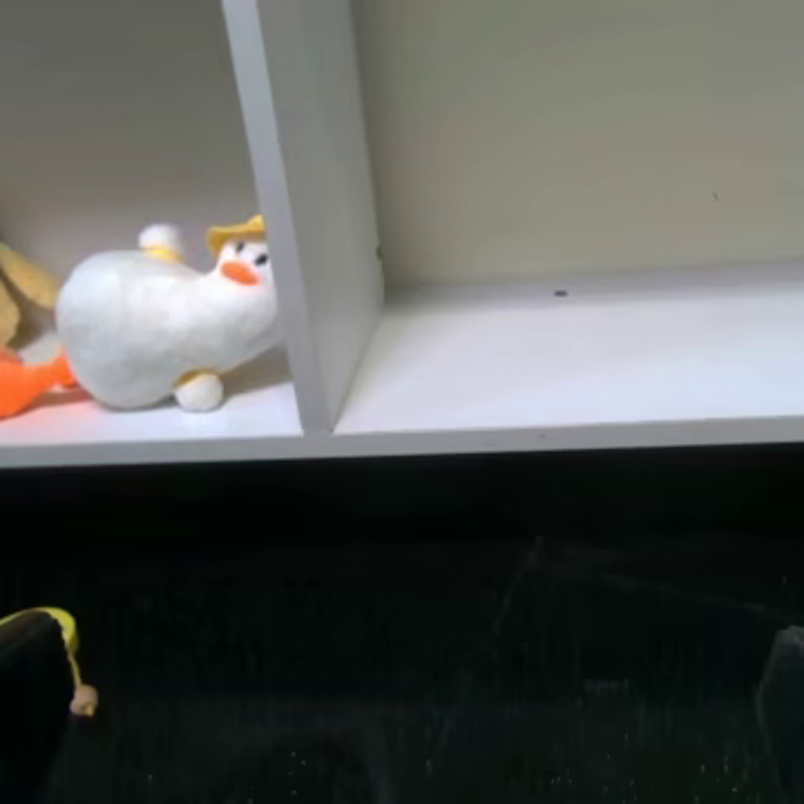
<question>Taking the gripper as zero, is the white goose plush @ column 161, row 324's sideways error toward the camera's right or left?
A. right
B. left</question>
<answer>B</answer>
<question>A vertical line starts at the photo's centre and slides sideways. To reach a side edge without ever crossing the white goose plush @ column 161, row 324, which way should it slide, right or left?
A. left
B. right</question>
<answer>B</answer>
